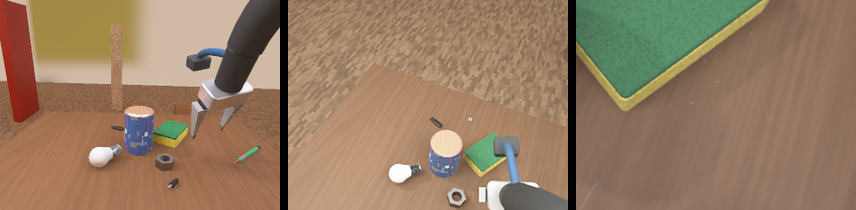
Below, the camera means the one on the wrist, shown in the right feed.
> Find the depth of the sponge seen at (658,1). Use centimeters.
Approximately 21.1 cm
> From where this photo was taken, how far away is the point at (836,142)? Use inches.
Approximately 9.7 in
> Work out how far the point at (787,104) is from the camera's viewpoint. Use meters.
Approximately 0.245 m
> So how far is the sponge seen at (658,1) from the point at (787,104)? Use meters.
Approximately 0.096 m
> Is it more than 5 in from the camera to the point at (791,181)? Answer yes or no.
Yes
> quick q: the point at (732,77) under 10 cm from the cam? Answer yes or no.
No
